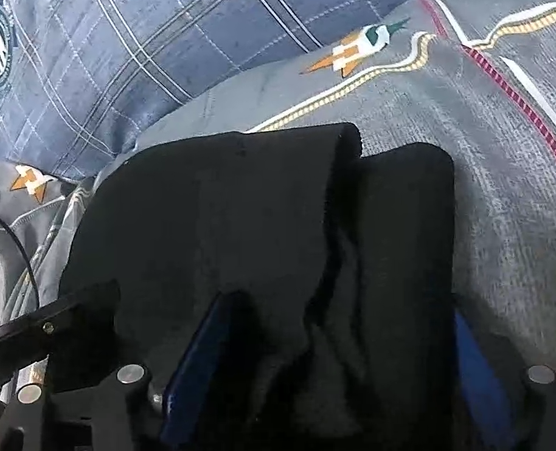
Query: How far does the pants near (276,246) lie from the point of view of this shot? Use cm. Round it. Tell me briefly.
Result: The pants near (276,246) has a depth from the camera of 12 cm.
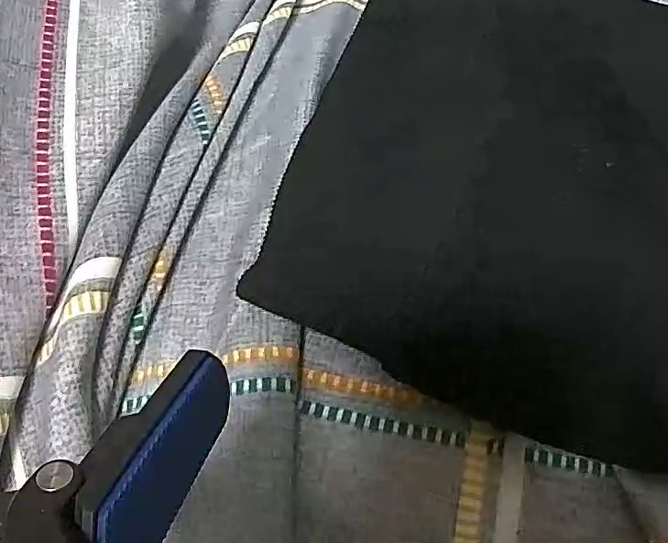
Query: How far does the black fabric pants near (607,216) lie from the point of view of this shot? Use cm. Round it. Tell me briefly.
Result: The black fabric pants near (607,216) has a depth from the camera of 18 cm.
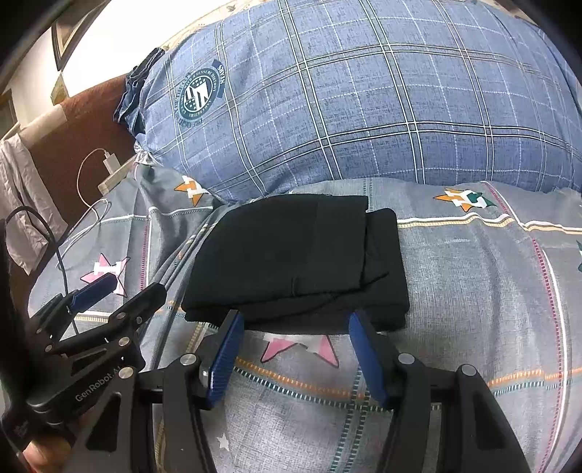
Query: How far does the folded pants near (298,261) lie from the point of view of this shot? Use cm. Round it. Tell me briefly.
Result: The folded pants near (298,261) has a depth from the camera of 20 cm.
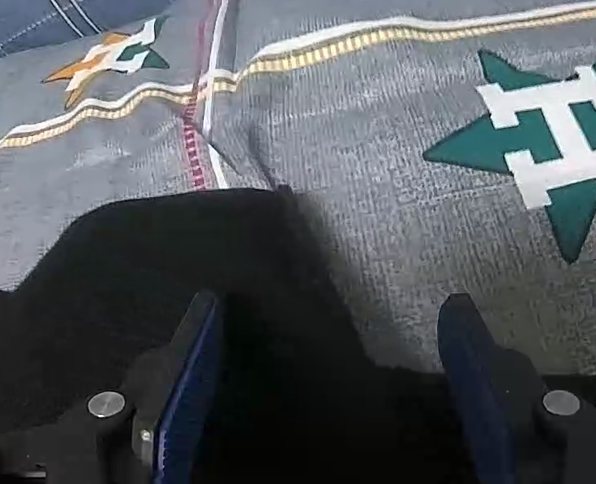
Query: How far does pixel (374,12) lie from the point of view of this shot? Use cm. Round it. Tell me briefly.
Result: Pixel (374,12) has a depth from the camera of 23 cm.
